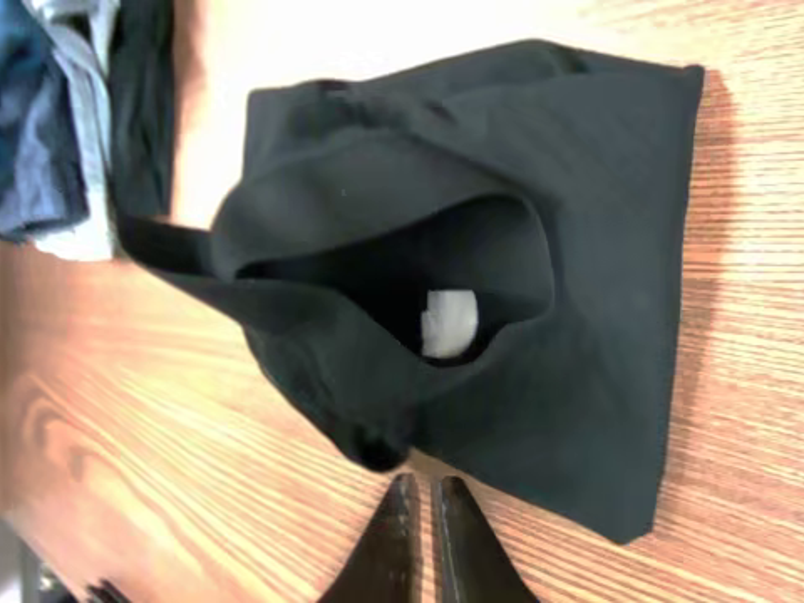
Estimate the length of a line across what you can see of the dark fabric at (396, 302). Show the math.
Actual size ≈ 20.9 cm
Edge pixels: (379, 469), (421, 68)
Size in pixels = sqrt((421 - 379)^2 + (469 - 68)^2) = 403 px
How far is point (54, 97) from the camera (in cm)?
42.6
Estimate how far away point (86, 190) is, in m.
0.453
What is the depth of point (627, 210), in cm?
20.9
